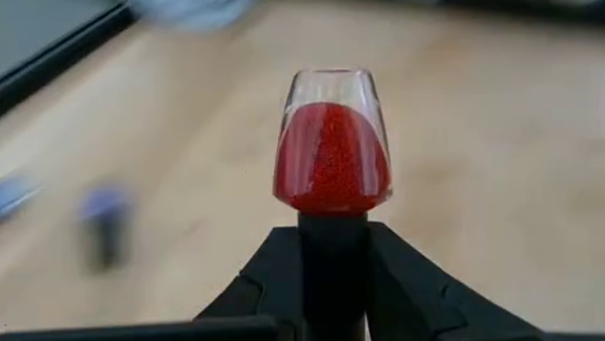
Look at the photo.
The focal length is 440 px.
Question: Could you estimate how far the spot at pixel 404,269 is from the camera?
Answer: It's 3.1 inches away.

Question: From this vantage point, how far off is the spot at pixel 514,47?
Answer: Depth: 18.2 inches.

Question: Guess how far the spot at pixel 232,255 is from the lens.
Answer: Looks like 10.0 inches.

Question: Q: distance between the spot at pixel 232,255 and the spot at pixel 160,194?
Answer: Straight line: 2.8 inches.

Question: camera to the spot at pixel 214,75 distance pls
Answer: Roughly 15.9 inches.

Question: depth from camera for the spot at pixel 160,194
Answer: I'd say 11.4 inches.

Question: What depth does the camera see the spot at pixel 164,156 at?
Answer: I'd say 12.5 inches.

